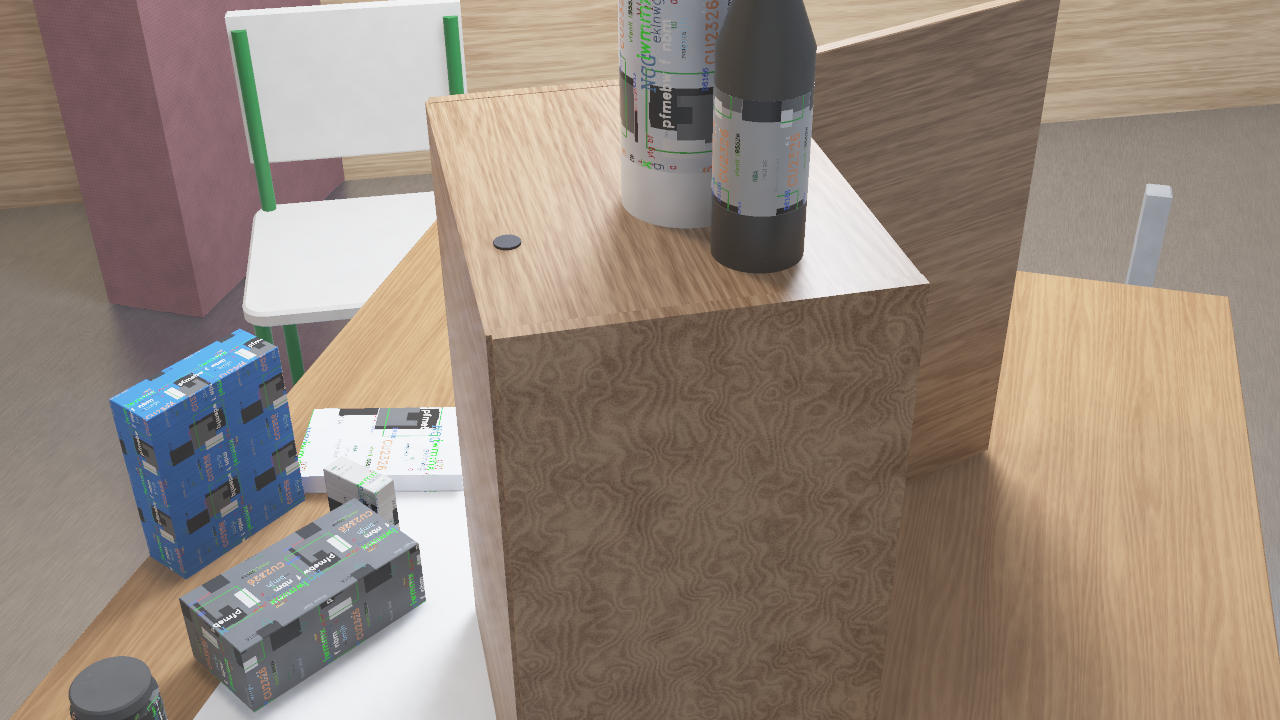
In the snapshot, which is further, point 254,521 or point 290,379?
point 290,379

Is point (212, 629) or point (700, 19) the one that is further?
point (212, 629)

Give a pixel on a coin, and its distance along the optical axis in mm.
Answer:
(507,242), 907 mm

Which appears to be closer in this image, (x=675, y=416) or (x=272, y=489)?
(x=675, y=416)

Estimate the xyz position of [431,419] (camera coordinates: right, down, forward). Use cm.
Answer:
(-24.4, 7.0, 163.8)

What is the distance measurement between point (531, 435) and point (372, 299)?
3.646 ft

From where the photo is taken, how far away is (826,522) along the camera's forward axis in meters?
0.951

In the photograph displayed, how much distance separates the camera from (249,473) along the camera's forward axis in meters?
1.469

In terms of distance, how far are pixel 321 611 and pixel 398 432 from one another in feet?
1.131

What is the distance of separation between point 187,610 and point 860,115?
0.771 metres

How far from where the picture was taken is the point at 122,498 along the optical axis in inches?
106.40

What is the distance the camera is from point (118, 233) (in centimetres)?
318.5

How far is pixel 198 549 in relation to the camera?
144.6cm

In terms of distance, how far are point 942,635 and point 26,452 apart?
83.53 inches

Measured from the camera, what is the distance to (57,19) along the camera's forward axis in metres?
2.914

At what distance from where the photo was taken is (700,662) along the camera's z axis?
39.25 inches

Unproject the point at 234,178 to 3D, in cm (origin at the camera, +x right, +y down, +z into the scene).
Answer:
(-95.7, -42.9, 329.8)

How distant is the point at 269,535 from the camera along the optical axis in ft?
4.938
